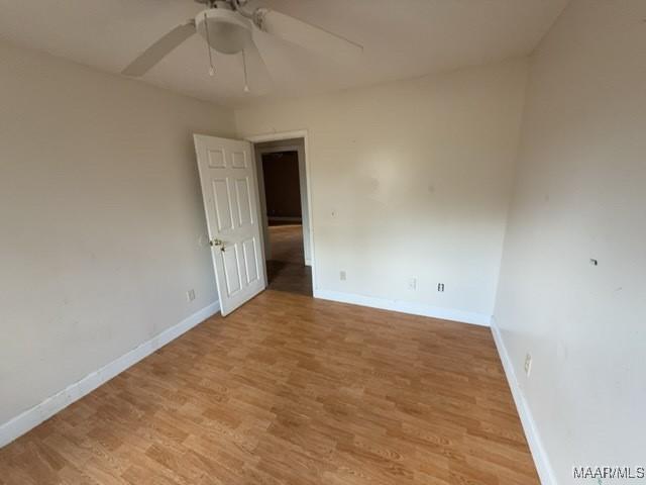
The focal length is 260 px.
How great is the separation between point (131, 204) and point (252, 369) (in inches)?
66.3

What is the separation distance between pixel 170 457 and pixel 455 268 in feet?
8.56

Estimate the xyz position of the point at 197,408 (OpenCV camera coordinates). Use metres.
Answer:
(-0.85, 1.12, 1.74)

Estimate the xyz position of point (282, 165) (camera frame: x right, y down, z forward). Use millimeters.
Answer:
(-1464, -2765, 9250)

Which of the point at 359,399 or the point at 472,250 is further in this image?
the point at 472,250

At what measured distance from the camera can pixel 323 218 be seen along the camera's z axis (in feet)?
10.0

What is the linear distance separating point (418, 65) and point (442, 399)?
249cm

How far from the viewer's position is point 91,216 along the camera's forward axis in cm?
189

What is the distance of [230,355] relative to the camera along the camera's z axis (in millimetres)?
2273

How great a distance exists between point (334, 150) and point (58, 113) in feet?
7.08

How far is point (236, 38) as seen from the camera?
1.02m

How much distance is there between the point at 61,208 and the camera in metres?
1.73

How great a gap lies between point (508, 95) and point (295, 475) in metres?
2.98

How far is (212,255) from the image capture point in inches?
108

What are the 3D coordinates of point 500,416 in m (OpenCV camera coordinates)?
(1.10, 1.08, 1.60)

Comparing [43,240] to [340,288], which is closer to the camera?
[43,240]

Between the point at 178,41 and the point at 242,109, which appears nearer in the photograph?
the point at 178,41

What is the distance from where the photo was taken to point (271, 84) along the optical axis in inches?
92.2

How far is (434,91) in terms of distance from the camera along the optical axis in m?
2.29

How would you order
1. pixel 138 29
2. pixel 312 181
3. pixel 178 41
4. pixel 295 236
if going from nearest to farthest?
pixel 178 41, pixel 138 29, pixel 312 181, pixel 295 236

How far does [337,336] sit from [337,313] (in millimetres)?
450

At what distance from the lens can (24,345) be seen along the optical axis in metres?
1.63

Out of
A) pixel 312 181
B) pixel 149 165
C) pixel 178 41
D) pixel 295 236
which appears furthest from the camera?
pixel 295 236
